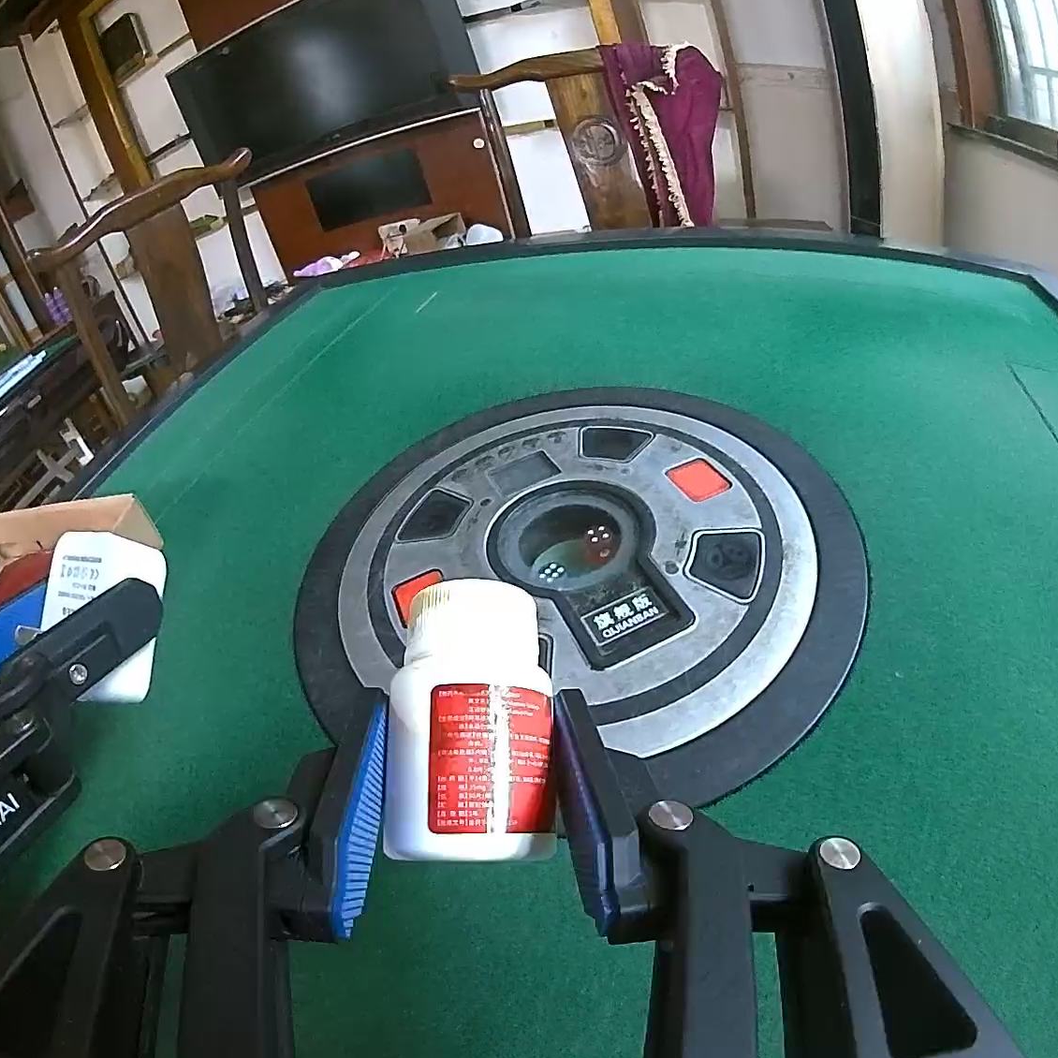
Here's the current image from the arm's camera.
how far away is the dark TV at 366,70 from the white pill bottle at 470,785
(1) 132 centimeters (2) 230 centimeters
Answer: (2) 230 centimeters
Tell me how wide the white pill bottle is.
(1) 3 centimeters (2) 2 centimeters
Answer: (1) 3 centimeters
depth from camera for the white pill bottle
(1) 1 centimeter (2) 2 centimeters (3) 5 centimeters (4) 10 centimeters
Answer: (4) 10 centimeters
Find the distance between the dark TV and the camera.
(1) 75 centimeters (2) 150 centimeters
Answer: (2) 150 centimeters
